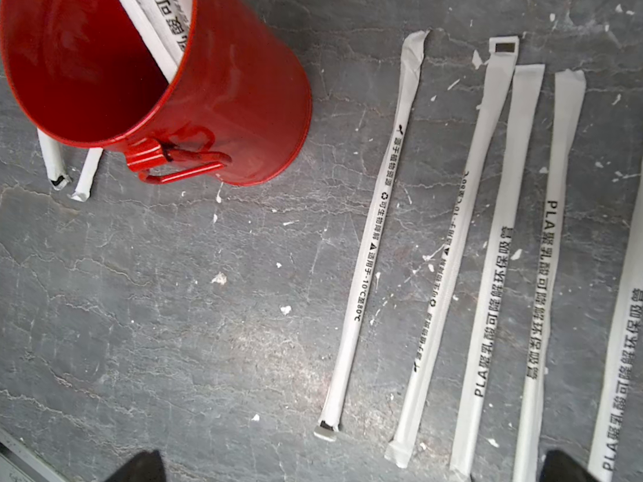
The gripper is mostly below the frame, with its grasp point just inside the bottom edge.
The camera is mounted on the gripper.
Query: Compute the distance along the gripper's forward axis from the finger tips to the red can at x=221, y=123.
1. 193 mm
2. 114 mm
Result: 2
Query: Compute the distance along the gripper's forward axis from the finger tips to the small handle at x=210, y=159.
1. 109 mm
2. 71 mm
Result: 1
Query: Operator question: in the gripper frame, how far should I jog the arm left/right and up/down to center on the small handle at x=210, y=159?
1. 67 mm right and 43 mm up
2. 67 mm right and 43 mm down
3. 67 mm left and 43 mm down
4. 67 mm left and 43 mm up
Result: 4
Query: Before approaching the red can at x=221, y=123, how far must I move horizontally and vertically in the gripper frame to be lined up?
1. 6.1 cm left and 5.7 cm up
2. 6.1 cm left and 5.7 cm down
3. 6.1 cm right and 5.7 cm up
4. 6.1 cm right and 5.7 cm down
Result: 1
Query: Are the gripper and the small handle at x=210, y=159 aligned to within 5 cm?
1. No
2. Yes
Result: 1
